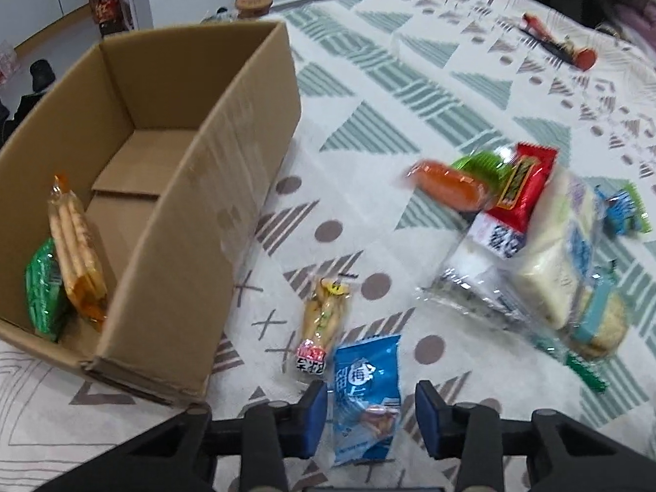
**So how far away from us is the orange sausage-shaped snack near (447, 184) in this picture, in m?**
0.241 meters

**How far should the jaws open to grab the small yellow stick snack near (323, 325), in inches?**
0.8 inches

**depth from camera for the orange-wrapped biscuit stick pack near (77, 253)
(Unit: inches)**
6.1 inches

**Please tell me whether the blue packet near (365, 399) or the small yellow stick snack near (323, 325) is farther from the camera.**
The small yellow stick snack

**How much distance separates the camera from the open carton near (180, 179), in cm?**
11.4 centimeters

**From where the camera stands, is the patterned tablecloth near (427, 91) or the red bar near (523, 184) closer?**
The red bar

